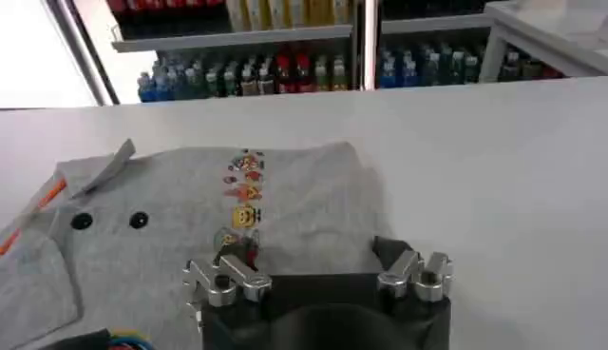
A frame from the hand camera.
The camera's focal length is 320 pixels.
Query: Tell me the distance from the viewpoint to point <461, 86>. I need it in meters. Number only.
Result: 0.450
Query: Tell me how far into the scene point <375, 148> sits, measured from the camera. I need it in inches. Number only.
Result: 13.4
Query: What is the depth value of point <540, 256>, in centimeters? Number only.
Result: 21.9
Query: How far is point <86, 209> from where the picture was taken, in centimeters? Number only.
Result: 25.6
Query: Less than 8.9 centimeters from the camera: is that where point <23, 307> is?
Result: No
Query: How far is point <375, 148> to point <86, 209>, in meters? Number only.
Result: 0.275
